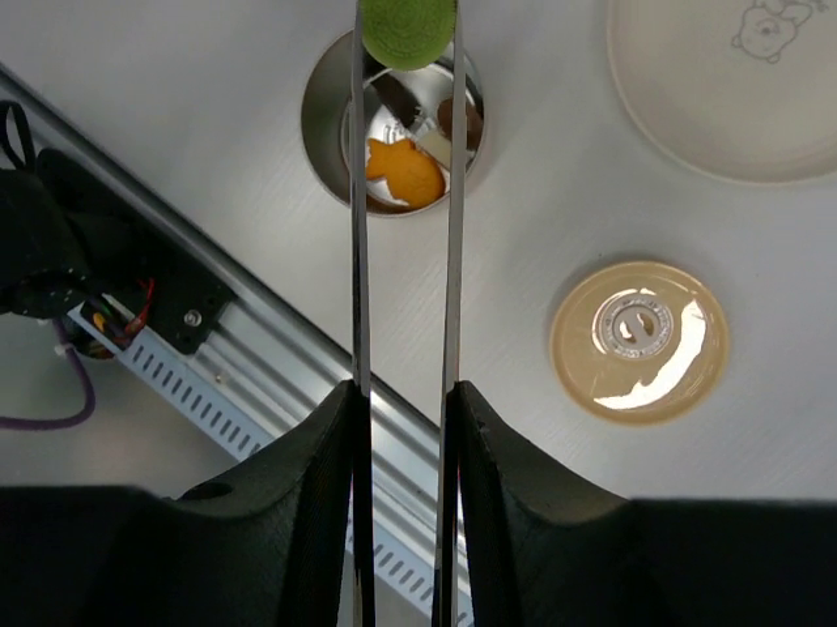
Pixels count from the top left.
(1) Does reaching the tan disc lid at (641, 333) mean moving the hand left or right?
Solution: Right.
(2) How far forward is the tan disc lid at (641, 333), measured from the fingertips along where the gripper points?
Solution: About 13.3 centimeters.
